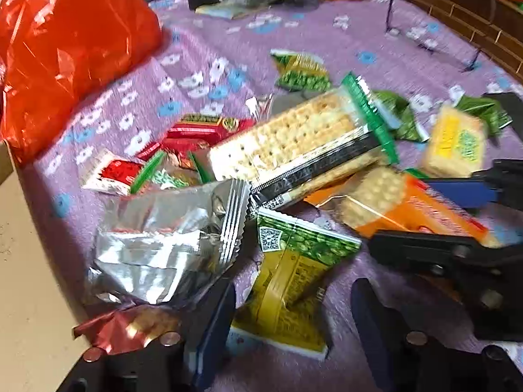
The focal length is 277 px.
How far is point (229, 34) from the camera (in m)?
0.295
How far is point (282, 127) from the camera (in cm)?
14.9
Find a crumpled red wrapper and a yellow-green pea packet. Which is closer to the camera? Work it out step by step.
Crumpled red wrapper: at (124, 325), depth ≈ 8.9 cm
Yellow-green pea packet: at (290, 287), depth ≈ 11.9 cm
Depths: 8.9 < 11.9
Answer: crumpled red wrapper
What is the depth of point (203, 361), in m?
0.071
